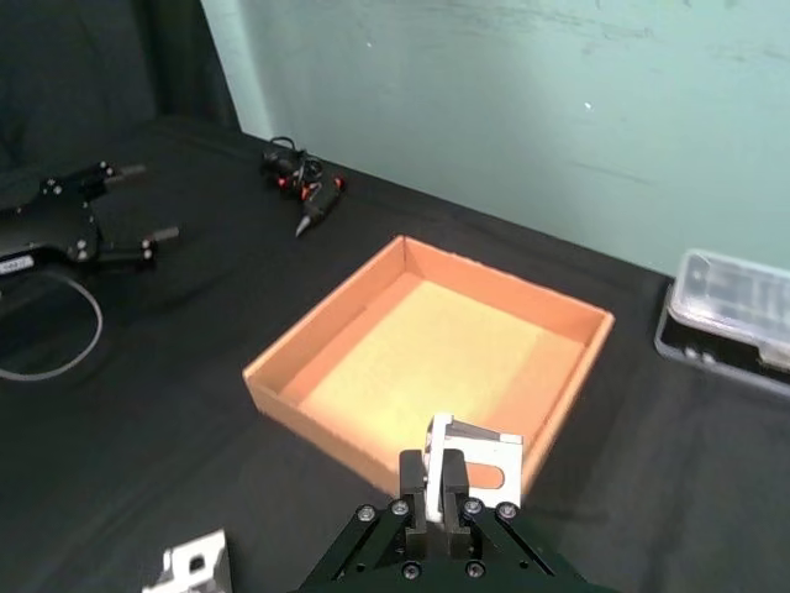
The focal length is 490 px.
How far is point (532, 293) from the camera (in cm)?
40.9
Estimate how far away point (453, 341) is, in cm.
41.2
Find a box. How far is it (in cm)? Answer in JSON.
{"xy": [428, 332], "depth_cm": 42.1}
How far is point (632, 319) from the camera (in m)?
0.427
